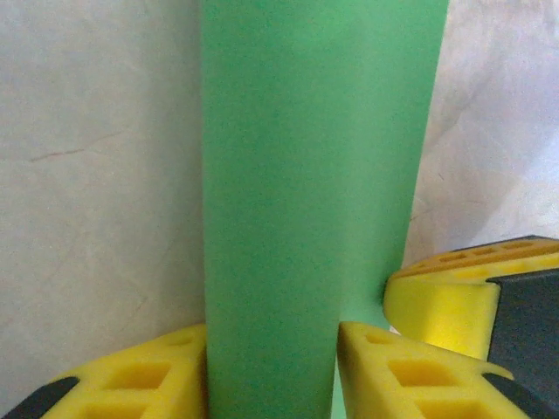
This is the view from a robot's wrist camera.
Input: pixel 296,279 or pixel 442,173 nearer to camera
(A) pixel 296,279
(B) pixel 442,173
Output: A
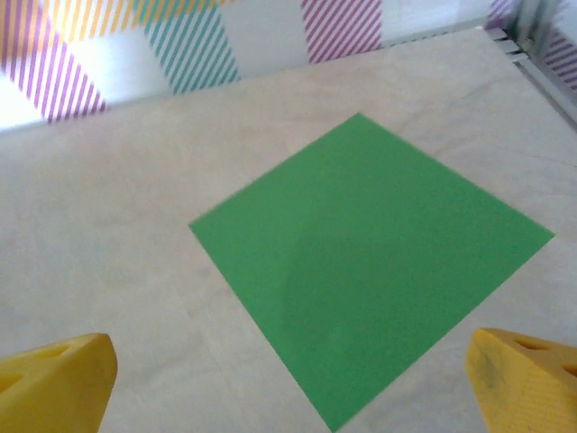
Input: pixel 499,124 or pixel 161,401 nearer to camera
(A) pixel 161,401
(B) pixel 499,124
Output: A
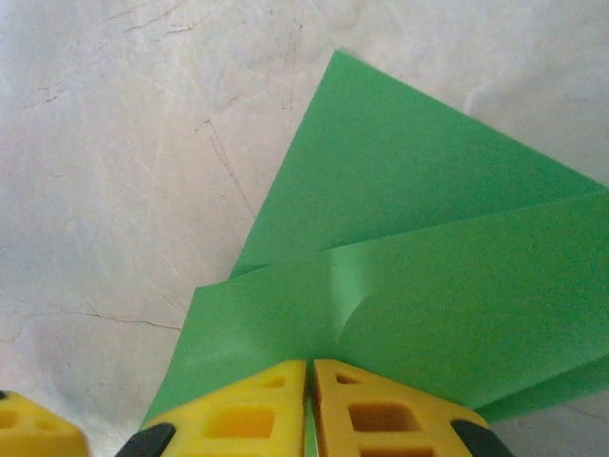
Input: pixel 101,143 or pixel 432,232 nearer to camera
(A) pixel 101,143
(B) pixel 432,232
Output: B
